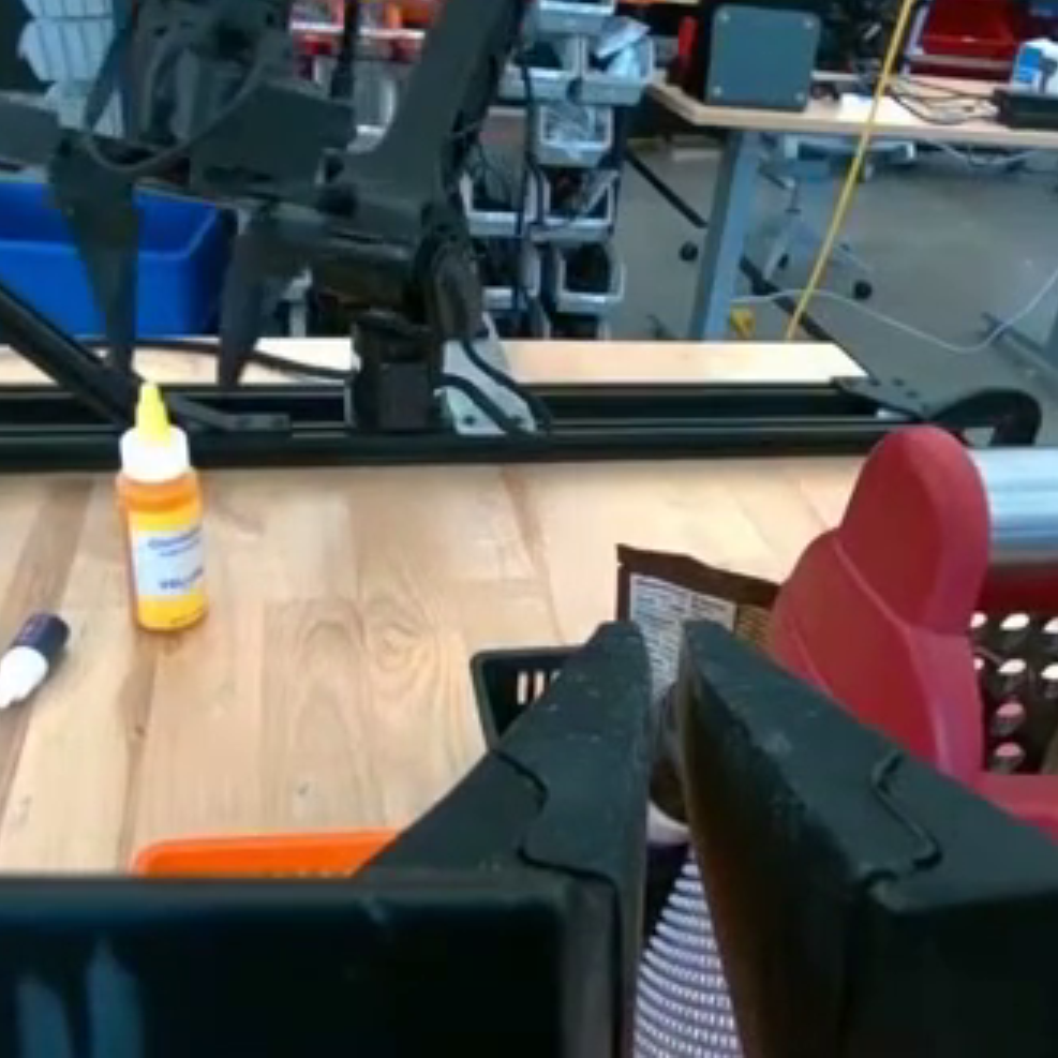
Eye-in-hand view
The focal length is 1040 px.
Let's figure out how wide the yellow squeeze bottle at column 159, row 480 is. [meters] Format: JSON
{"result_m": 0.032}
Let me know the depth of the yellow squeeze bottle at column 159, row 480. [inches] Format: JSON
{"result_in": 17.4}
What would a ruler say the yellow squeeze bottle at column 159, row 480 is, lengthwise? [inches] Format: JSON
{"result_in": 4.5}
